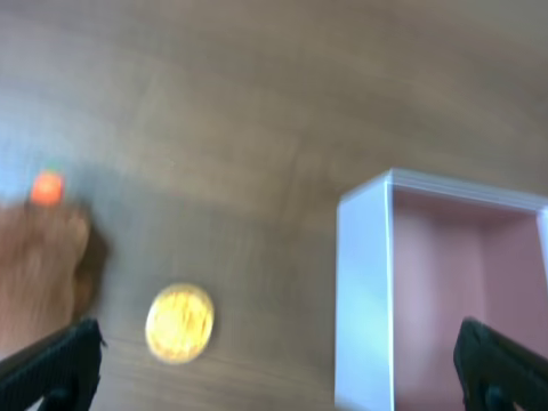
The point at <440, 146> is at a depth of 458 millimetres.
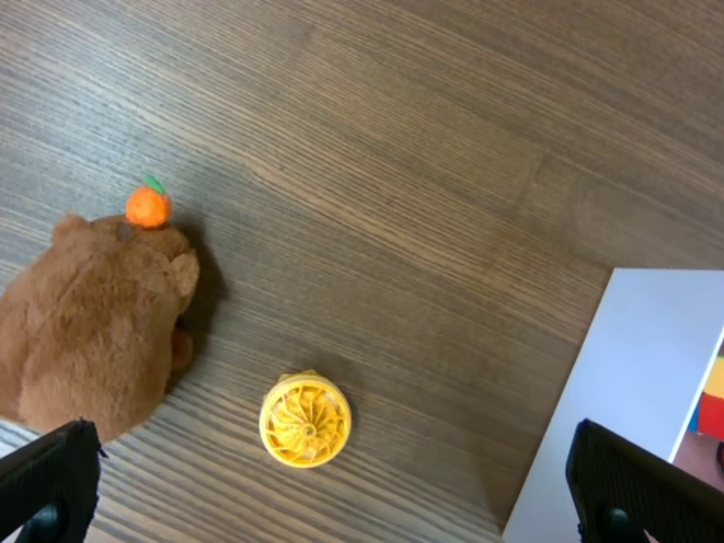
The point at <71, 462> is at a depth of 83 millimetres.
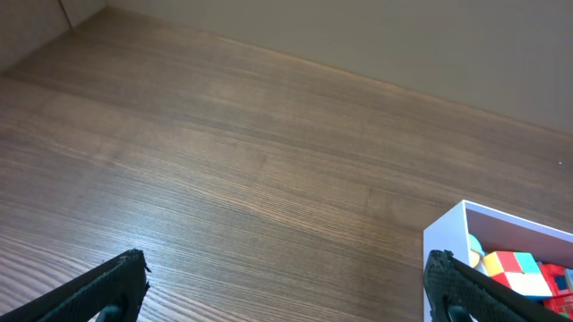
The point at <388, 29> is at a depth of 536 millimetres.
